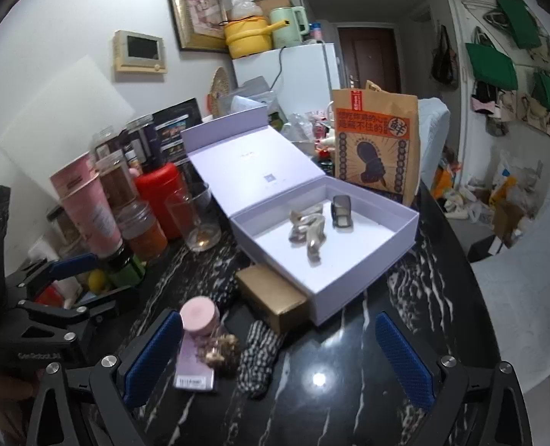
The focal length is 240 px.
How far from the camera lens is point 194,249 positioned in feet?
1.412

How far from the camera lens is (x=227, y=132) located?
524mm

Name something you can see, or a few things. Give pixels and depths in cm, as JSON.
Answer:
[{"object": "small dark case", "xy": [340, 212], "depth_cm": 39.1}, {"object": "open lavender box", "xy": [367, 275], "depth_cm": 27.8}, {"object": "pink round jar", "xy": [199, 316], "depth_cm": 25.5}, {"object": "lilac card", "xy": [192, 370], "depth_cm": 21.4}, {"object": "gold box", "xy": [272, 297], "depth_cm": 25.7}, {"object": "gold brooch", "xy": [219, 349], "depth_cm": 22.2}]

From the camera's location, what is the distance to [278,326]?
0.232 metres

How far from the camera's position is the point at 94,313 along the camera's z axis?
0.104 metres

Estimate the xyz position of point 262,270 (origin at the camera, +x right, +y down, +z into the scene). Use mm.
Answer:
(-16, 62, 305)

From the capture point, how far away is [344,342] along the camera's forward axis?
23.3 centimetres

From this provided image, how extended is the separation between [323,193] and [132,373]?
0.472 meters

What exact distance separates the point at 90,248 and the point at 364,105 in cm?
53.6

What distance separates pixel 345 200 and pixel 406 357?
349mm

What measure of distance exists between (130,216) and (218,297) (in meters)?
0.235

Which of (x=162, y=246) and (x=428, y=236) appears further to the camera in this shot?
(x=162, y=246)

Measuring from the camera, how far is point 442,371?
0.055 metres

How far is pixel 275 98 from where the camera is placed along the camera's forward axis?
27.06 inches

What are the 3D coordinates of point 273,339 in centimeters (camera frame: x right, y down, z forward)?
(-0.2, 12.7, 23.5)

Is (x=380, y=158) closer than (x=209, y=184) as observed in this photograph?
Yes

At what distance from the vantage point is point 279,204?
17.33 inches

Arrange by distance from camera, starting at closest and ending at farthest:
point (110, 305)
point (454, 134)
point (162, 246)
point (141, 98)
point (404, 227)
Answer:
point (110, 305) → point (404, 227) → point (162, 246) → point (141, 98) → point (454, 134)
